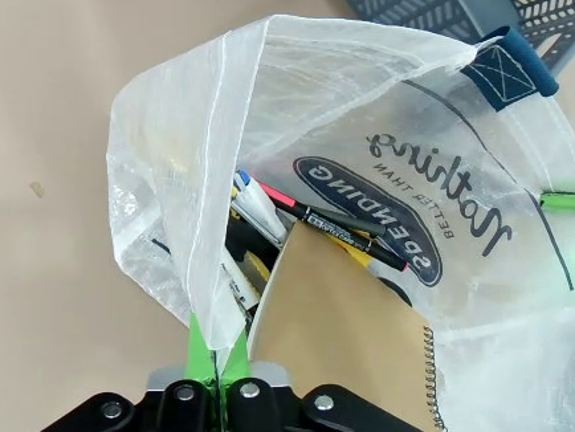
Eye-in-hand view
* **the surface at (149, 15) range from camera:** 13.6 inches.
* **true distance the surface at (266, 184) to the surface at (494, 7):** 13.8 inches.
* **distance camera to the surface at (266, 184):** 12.7 inches.
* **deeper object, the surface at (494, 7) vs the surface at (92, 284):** The surface at (494, 7).
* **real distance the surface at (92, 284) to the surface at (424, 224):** 9.7 inches.
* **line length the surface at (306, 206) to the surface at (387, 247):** 2.8 inches.
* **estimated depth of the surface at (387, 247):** 14.0 inches.
